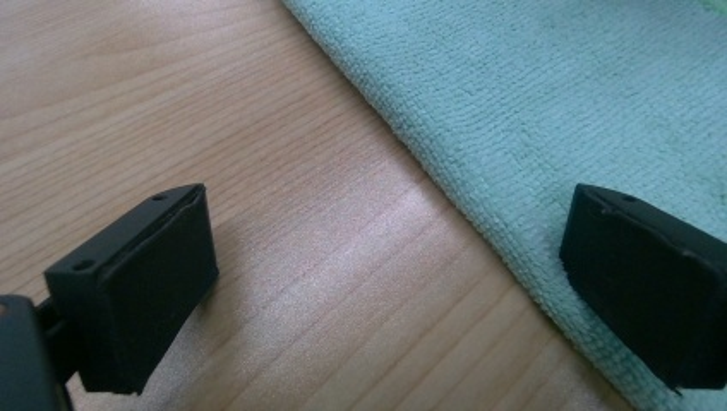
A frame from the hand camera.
is the spot at pixel x=640, y=185 further away than 20 centimeters from cam
Write 1 for yes and 0 for no.
0
depth of the spot at pixel x=319, y=91
Give it in centimeters. Use a full sentence.
Measured from the camera, the spot at pixel x=319, y=91 is 12.1 centimeters away.
distance from camera to the spot at pixel x=295, y=228 in centimeters? Use a full sentence.
Seen from the camera, the spot at pixel x=295, y=228 lies at a depth of 10.2 centimeters.
Distance between the spot at pixel x=295, y=228 and the spot at pixel x=28, y=166 please
Give it in centimeters. Reply in plain English.
Straight-line distance, the spot at pixel x=295, y=228 to the spot at pixel x=28, y=166: 8.1 centimeters.
So how far is the spot at pixel x=403, y=52 from the spot at pixel x=4, y=269 in centimeters? Use a full sentence.
The distance of the spot at pixel x=403, y=52 from the spot at pixel x=4, y=269 is about 12.3 centimeters.
The spot at pixel x=319, y=91 from the spot at pixel x=285, y=303, distance in centimeters? Use a full sentence.
The straight-line distance between the spot at pixel x=319, y=91 and the spot at pixel x=285, y=303 is 6.8 centimeters.
Give me the depth of the spot at pixel x=285, y=303. Give it in centimeters. Use a full sentence.
From where the picture was taken, the spot at pixel x=285, y=303 is about 9.4 centimeters away.
